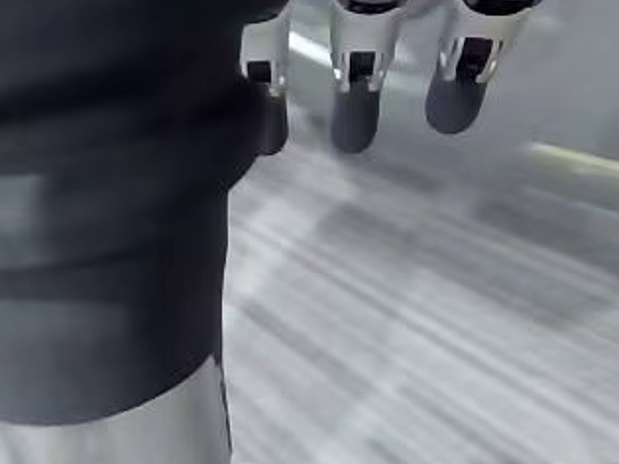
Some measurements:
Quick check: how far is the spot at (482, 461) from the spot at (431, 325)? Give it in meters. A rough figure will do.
0.15

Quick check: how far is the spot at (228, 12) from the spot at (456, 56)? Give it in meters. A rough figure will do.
0.11

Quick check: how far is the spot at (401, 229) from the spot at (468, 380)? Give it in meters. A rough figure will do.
0.19

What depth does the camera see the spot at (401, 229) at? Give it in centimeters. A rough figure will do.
71

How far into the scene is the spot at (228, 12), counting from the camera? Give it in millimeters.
54

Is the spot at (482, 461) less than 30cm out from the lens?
No.

